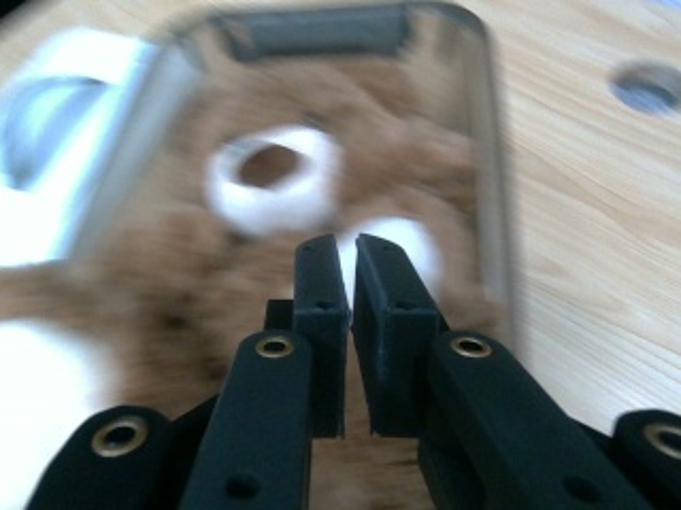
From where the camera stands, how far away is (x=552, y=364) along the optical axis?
0.262 meters

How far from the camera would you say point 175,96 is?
24.2 centimetres

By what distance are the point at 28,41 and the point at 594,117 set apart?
526 millimetres

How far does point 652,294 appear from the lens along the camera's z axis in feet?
0.905

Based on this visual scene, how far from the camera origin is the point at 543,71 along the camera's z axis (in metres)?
0.362

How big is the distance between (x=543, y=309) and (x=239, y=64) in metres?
0.220

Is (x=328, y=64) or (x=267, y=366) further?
(x=328, y=64)

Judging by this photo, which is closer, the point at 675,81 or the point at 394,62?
the point at 394,62

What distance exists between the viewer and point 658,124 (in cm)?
33.0

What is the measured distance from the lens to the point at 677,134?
1.064 feet

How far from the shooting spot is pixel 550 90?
0.352 metres

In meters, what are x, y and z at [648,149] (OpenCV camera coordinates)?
(0.201, -0.069, 0.321)

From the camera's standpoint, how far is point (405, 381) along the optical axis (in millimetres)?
81

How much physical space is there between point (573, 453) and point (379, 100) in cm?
19.5

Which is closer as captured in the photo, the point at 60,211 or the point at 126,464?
the point at 126,464

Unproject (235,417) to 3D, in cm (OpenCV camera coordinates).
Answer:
(-1.3, 2.0, 5.7)

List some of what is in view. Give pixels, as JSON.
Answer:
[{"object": "blurred plush", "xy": [171, 279]}]
